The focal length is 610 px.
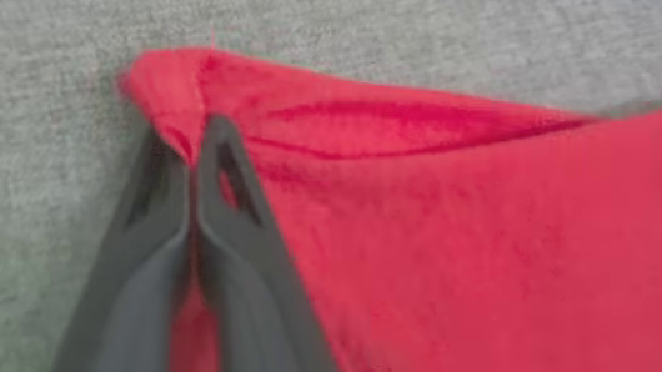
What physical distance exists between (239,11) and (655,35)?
0.091 meters

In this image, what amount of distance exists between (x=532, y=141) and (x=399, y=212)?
31 mm

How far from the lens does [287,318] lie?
69 mm

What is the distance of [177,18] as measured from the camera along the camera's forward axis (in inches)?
3.80

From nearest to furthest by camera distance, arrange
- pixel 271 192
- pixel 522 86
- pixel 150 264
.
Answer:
pixel 150 264, pixel 271 192, pixel 522 86

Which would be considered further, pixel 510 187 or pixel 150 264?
pixel 510 187

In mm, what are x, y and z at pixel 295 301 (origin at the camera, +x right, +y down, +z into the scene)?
(-4, 13, 71)

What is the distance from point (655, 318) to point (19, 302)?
10.7 centimetres

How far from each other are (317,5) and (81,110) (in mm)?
46

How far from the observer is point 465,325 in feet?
0.356

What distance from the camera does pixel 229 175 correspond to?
0.089 meters

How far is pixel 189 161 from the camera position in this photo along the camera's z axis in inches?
3.45

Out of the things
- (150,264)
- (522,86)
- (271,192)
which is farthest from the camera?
(522,86)

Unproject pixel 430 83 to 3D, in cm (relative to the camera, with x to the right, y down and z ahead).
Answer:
(1.8, -1.9, 11.4)

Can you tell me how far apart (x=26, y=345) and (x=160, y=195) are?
0.091 feet

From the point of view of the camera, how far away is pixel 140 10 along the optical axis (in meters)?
0.094

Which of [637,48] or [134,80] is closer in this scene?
[134,80]

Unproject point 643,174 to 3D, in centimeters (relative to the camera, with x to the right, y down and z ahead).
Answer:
(5.8, -0.3, 12.8)

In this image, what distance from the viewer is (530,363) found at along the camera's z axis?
0.112 metres

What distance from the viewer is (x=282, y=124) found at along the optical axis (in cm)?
10.2

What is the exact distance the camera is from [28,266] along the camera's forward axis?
0.271 feet

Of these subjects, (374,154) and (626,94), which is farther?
(626,94)
